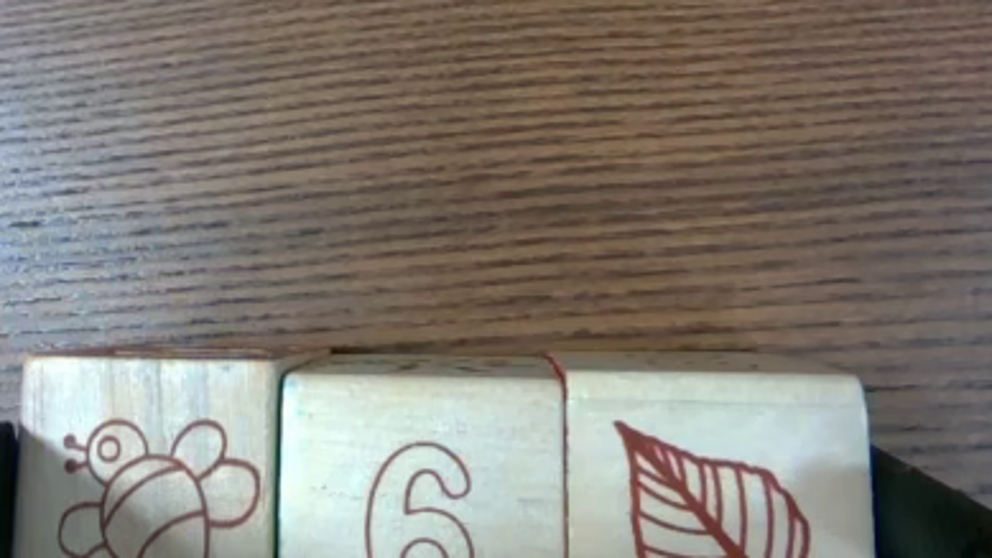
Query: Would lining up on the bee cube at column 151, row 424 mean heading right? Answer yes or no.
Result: no
